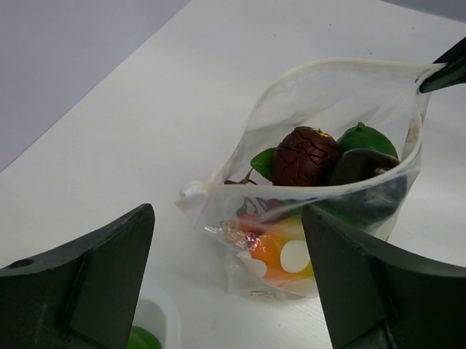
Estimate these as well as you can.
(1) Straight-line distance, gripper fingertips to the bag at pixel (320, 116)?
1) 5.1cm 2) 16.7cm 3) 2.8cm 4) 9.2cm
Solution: 2)
